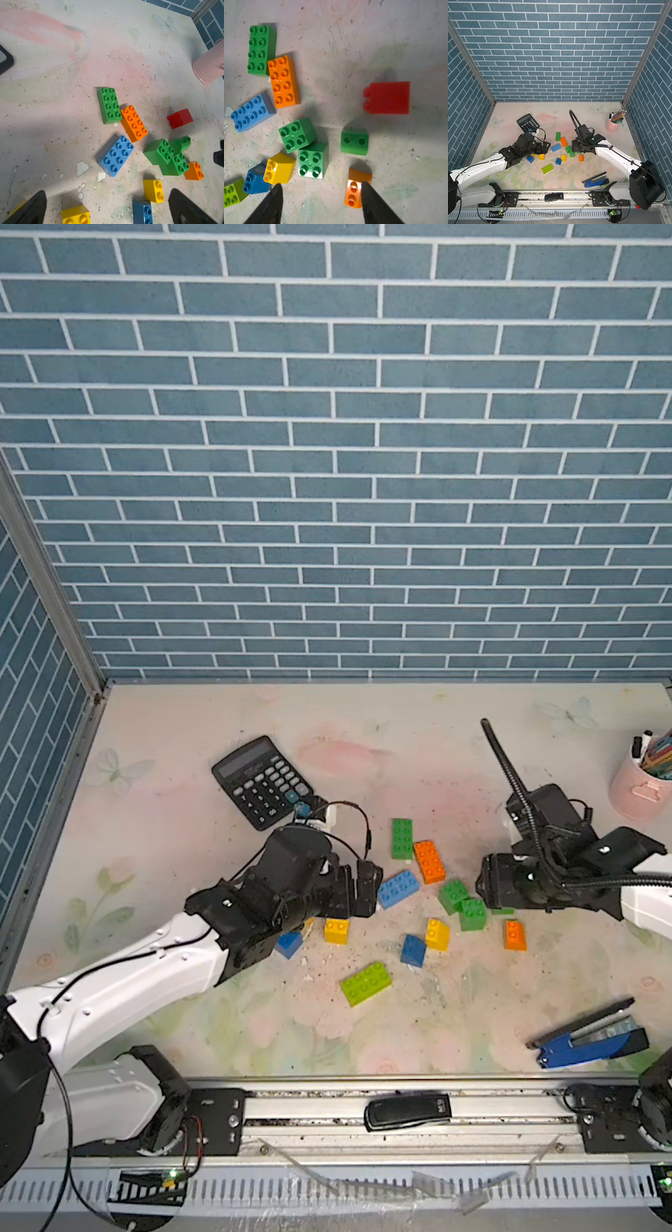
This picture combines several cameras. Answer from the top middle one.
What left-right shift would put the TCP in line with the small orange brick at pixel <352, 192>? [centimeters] right by 3.9 centimeters
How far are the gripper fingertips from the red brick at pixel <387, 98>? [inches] 4.2 inches
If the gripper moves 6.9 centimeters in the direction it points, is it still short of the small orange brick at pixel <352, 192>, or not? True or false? false
